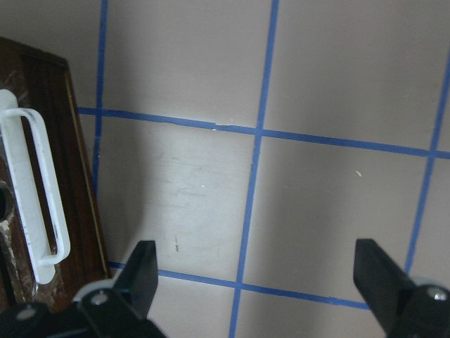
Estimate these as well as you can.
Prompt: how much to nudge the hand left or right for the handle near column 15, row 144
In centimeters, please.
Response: 22.7 centimeters to the left

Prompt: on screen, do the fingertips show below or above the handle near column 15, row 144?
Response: below

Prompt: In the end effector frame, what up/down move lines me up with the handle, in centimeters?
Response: 2.7 centimeters up

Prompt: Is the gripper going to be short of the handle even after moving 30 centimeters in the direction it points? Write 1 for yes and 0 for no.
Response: 0

